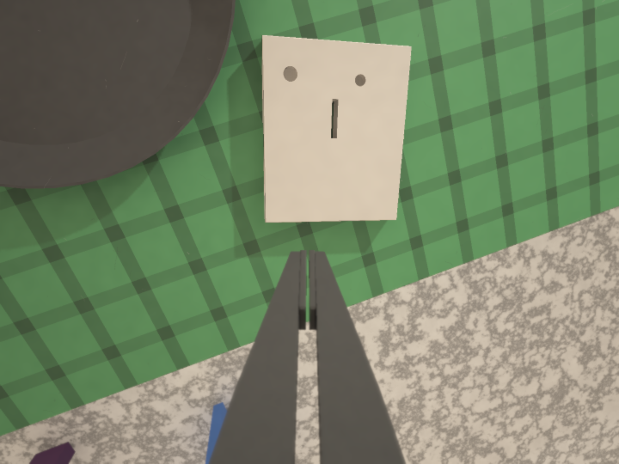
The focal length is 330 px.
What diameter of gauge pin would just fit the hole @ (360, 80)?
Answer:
0.8 cm
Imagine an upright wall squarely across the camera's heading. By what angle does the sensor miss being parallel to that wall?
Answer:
72 deg
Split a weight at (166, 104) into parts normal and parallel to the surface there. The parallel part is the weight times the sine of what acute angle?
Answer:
26 deg
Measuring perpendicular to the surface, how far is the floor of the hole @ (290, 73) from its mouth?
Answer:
0.5 cm
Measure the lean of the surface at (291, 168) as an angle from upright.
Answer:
90 deg
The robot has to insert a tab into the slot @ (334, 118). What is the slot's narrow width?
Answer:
0.5 cm
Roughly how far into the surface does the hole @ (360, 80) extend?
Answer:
0.6 cm
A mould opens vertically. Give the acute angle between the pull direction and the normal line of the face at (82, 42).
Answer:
0 deg
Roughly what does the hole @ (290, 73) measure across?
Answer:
1.0 cm
